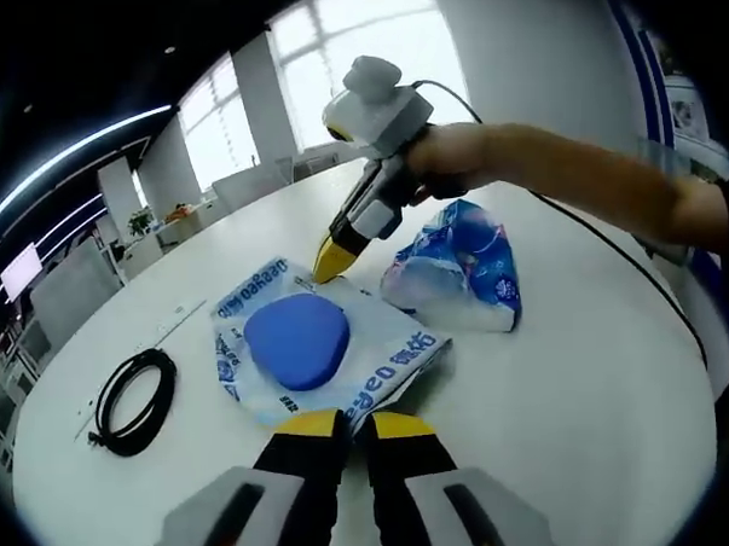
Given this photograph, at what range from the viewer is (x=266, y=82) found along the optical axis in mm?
2076

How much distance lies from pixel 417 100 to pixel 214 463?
281 millimetres

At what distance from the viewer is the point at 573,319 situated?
144 mm

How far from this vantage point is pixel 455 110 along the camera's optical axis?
161.1cm

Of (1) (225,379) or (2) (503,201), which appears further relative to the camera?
(2) (503,201)

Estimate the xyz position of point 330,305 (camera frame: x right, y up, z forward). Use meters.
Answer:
(-0.026, -0.025, 0.197)

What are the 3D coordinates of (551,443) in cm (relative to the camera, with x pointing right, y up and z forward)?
(9.7, -8.4, 8.1)

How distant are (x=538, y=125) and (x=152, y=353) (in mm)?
2208

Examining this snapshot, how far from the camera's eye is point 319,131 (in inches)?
88.42

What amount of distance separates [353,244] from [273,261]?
0.111 m

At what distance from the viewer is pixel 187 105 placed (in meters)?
2.778

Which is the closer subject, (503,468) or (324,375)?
(503,468)

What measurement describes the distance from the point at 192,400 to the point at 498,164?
302 millimetres

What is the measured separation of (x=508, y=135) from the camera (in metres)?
0.148

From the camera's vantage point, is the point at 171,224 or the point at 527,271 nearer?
the point at 527,271

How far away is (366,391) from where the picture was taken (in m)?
0.117

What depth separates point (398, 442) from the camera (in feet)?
0.250
